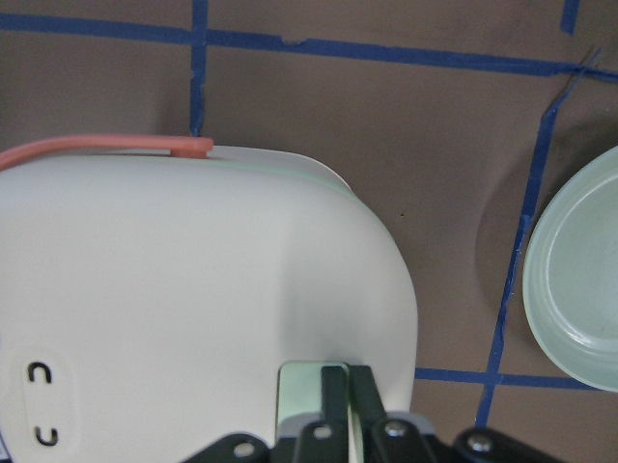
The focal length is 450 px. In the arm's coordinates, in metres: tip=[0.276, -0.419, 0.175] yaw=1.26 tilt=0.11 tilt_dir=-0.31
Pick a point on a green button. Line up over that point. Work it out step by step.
Green button: at (300, 390)
Where the gripper would land: (327, 261)
Error right in the picture: about -0.016 m
Error up in the picture: about 0.003 m
Picture right, in the arm's axes = (cos(yaw), sin(yaw)) = (cos(1.26), sin(1.26)) = (0.306, 0.952)
Picture up, in the arm's axes = (-sin(yaw), cos(yaw)) = (-0.952, 0.306)
Move = error right * picture right + error up * picture up = -0.016 * (0.306, 0.952) + 0.003 * (-0.952, 0.306) = (-0.008, -0.014) m
Target = tip + move = (0.276, -0.419) + (-0.008, -0.014) = (0.268, -0.433) m
Length of the move = sqrt((-0.008)^2 + (-0.014)^2) = 0.016 m
Lined up before moving (within 0.02 m)? 0.016 < 0.02, so yes
